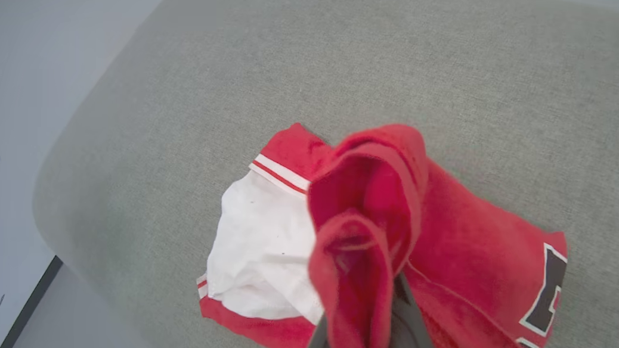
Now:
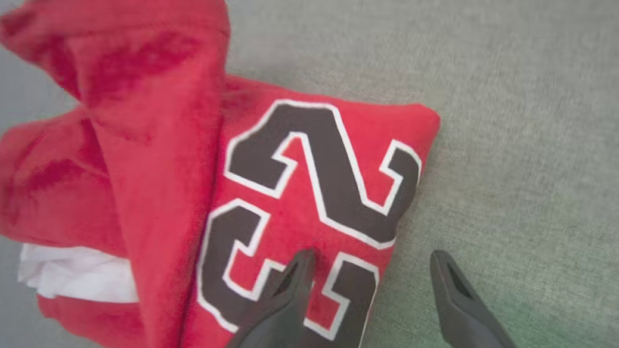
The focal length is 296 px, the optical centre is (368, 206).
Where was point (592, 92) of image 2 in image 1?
[617, 203]
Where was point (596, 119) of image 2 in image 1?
[617, 224]
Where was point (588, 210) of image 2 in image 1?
[604, 289]
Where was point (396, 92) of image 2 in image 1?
[474, 184]
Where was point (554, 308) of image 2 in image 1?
out of view
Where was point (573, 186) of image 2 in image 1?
[595, 271]
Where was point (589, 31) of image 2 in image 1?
out of view
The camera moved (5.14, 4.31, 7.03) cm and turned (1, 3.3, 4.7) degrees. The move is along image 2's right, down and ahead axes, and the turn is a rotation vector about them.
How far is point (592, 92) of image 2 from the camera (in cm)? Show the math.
Same point in image 1: (617, 203)
Lens distortion: small
With the camera's turn undone = (617, 203) rotated by (-1, -3.3, -4.7) degrees = (588, 189)
Disparity in y = 189 - 92 = 97 px
Pixels from centre = 189 - 206 = -17 px
Depth = (focal length * move down - pixels from centre * move ahead) / disparity = (296 * 4.31 - (-17) * 7.03) / 97 = (1275.76 - (-119.51)) / 97 = 1395.27 / 97 = 14.4 cm
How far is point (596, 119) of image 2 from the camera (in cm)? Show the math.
Same point in image 1: (617, 224)
Lens distortion: small
With the camera's turn undone = (617, 224) rotated by (-1, -3.3, -4.7) degrees = (590, 209)
Disparity in y = 209 - 119 = 90 px
Pixels from centre = 209 - 206 = 3 px
Depth = (focal length * move down - pixels from centre * move ahead) / disparity = (296 * 4.31 - 3 * 7.03) / 90 = (1275.76 - 21.09) / 90 = 1254.67 / 90 = 13.9 cm
